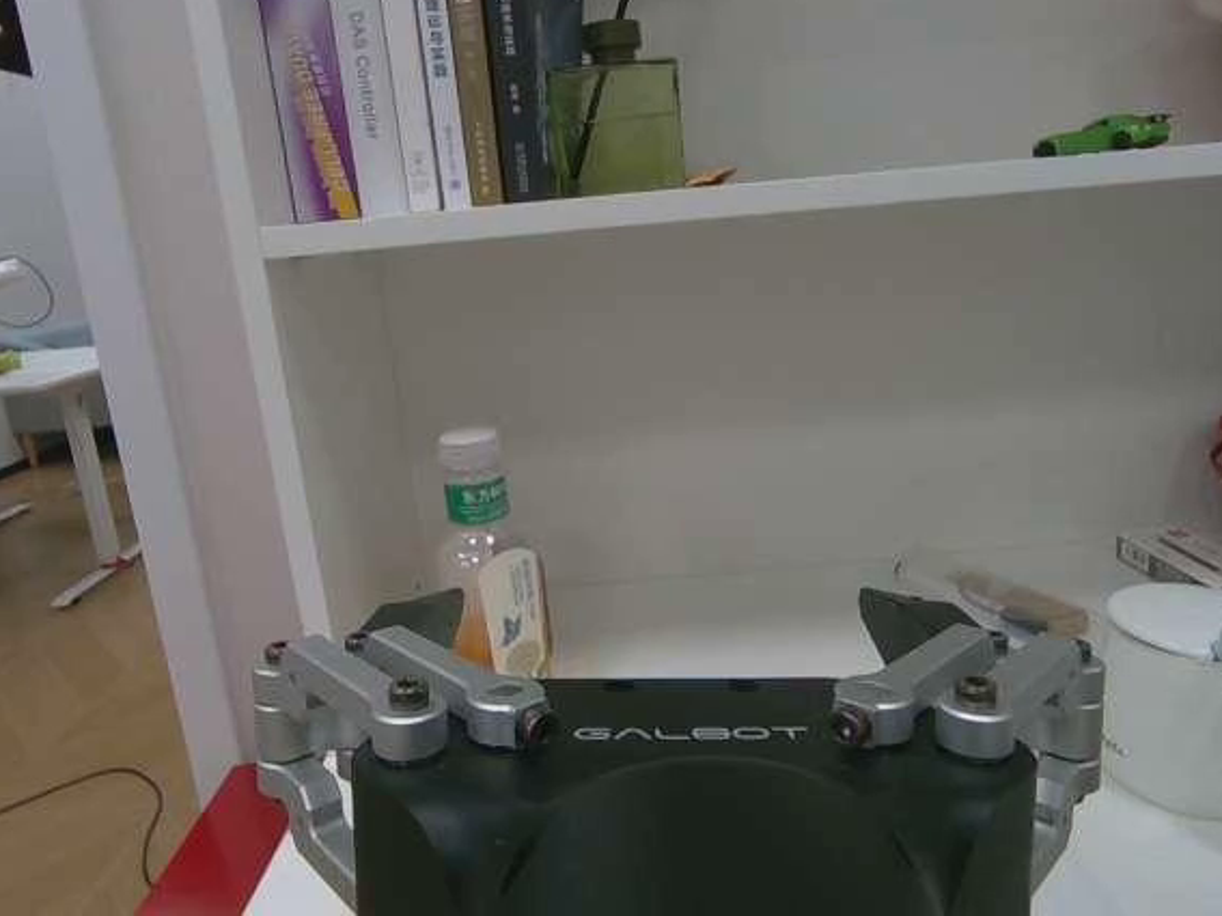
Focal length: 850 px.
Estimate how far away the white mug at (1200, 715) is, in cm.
44.5
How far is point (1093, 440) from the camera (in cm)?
76.4
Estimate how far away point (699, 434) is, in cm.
76.1
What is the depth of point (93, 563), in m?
3.08
